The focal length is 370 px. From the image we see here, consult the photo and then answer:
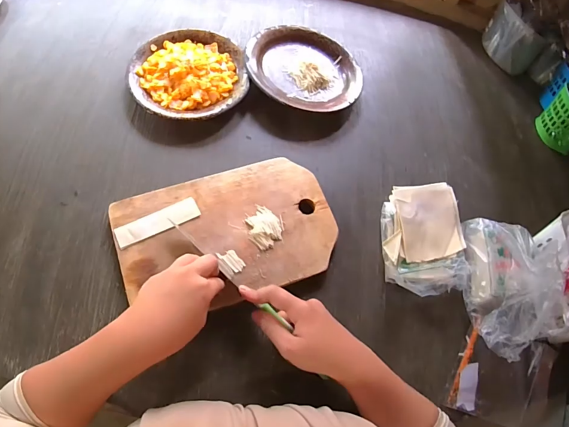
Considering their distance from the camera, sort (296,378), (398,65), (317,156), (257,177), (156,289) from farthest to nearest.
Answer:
(398,65) → (317,156) → (257,177) → (296,378) → (156,289)

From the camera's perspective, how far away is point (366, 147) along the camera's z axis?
0.55 metres

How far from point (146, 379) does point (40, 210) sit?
263 mm

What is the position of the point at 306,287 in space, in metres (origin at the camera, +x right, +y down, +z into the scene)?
(0.029, 0.090, 0.447)

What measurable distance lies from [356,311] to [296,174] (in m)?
0.19

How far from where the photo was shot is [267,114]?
0.53 metres

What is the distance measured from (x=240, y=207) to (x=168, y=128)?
162 millimetres

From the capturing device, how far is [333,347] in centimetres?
34.8

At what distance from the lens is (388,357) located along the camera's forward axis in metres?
0.44

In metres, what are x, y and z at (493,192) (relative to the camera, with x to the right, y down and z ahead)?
(0.376, -0.028, 0.580)

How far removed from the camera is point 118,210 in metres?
0.42

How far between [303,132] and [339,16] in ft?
1.06

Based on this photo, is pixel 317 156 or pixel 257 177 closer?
pixel 257 177

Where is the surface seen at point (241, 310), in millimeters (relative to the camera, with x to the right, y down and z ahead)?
(-46, 112, 416)

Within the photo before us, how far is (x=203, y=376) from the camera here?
38.7 cm

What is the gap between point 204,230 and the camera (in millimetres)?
431

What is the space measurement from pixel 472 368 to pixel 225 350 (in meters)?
0.35

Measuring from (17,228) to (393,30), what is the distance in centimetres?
77.5

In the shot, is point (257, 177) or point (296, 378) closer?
point (296, 378)

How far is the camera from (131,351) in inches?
11.49

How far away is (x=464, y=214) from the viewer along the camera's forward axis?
0.53m

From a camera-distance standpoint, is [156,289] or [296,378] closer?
[156,289]

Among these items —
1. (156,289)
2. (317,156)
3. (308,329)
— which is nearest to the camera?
(156,289)
